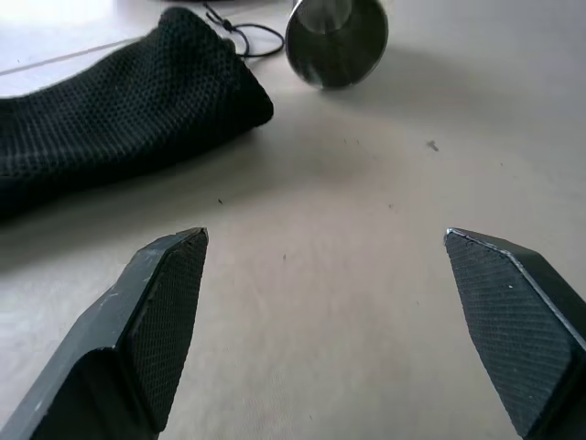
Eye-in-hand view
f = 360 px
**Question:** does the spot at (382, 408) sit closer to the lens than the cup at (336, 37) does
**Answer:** Yes

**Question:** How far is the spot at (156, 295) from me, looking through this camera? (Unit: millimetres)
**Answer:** The spot at (156, 295) sits about 66 mm away.

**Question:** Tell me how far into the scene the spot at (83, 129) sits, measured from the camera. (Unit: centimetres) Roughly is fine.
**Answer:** Maybe 17 cm.

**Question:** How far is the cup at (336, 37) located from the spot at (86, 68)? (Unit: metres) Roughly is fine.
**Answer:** 0.16 m

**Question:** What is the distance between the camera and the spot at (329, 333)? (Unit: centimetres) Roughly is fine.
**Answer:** Around 14 cm.

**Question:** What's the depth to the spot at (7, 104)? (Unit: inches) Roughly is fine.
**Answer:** It's 7 in away.

